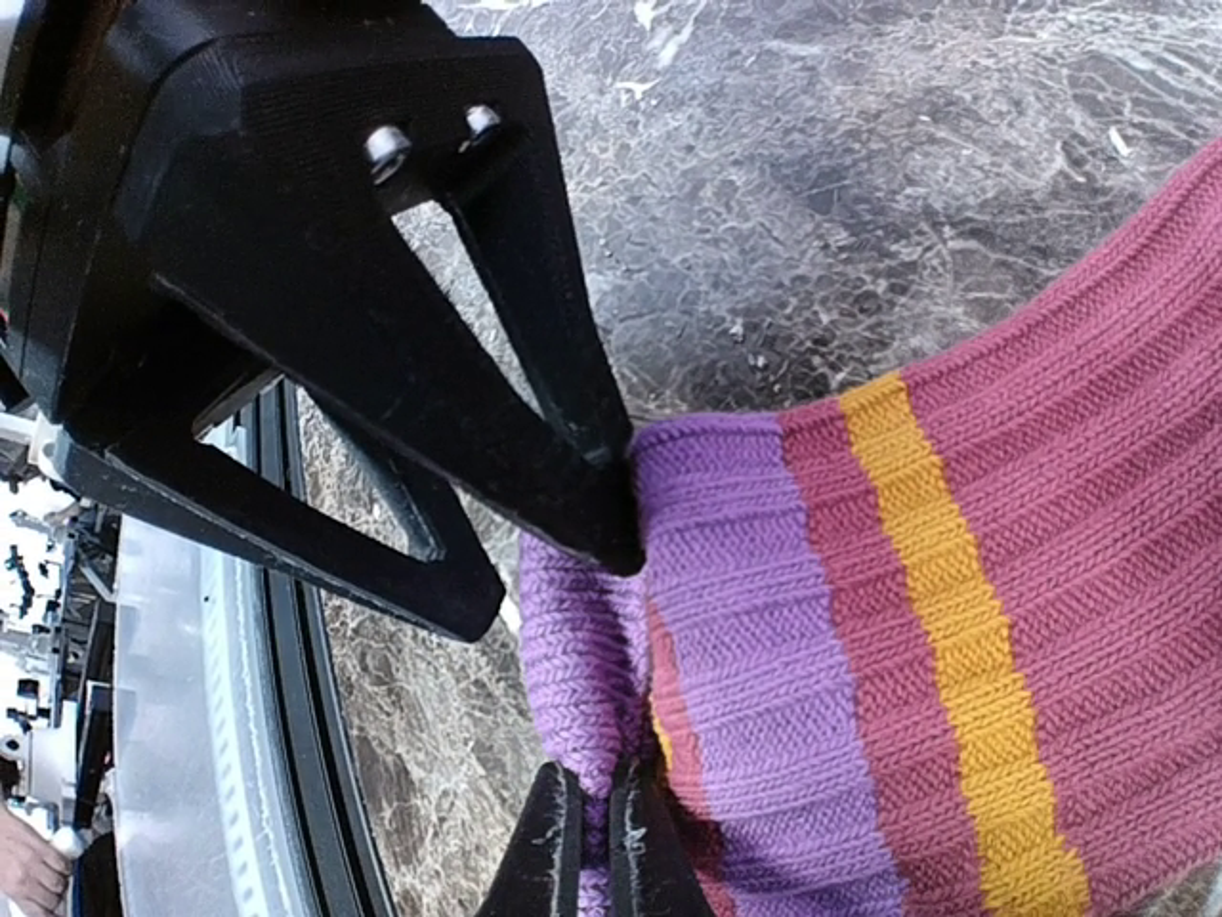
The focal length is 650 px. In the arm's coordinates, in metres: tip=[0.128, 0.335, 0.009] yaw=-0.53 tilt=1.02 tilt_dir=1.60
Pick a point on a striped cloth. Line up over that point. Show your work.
Striped cloth: pixel (913, 639)
Spot straight below the gripper: (629, 785)
Offset right in the picture ≈ 0.051 m
Offset up in the picture ≈ 0.020 m
Picture right, in the arm's axes = (cos(yaw), sin(yaw)) = (cos(-0.53), sin(-0.53)) = (0.863, -0.506)
Picture up, in the arm's axes = (-sin(yaw), cos(yaw)) = (0.506, 0.863)
Move = offset right * picture right + offset up * picture up = 0.051 * (0.863, -0.506) + 0.020 * (0.506, 0.863) = (0.054, -0.009) m
New position = tip + move = (0.128, 0.335) + (0.054, -0.009) = (0.182, 0.326) m
Length of the move = sqrt(0.054^2 + (-0.009)^2) = 0.055 m
Lined up to begin with (within 0.02 m)? 0.055 >= 0.02, so no
